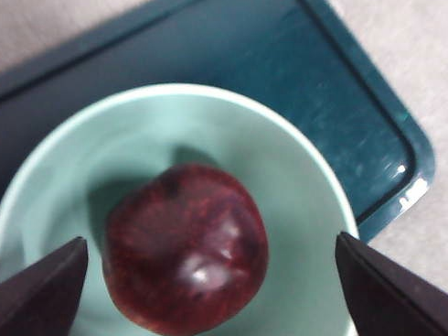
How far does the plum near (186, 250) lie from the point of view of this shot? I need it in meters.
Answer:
0.137 meters
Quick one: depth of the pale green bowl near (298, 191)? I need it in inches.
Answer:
6.5 inches
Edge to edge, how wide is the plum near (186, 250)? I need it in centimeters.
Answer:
6.1 centimeters
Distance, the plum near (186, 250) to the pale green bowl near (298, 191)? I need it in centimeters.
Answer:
5.4 centimeters
